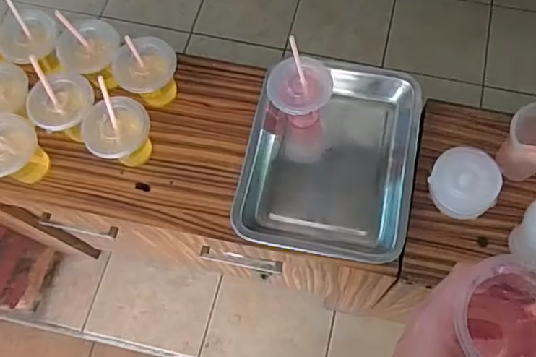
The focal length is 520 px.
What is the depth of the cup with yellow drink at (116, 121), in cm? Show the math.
Edges: (102, 75), (102, 158)
True size ≈ 11.8 cm
Apparent size = 158 − 75 = 83 px
Distance = focal length × true size / apparent size = 520 × 11.8 / 83 = 73.9 cm
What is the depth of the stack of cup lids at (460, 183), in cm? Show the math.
Edges: (427, 182), (503, 182)
True size ≈ 10.8 cm
Apparent size = 503 − 427 = 76 px
Distance = focal length × true size / apparent size = 520 × 10.8 / 76 = 73.9 cm
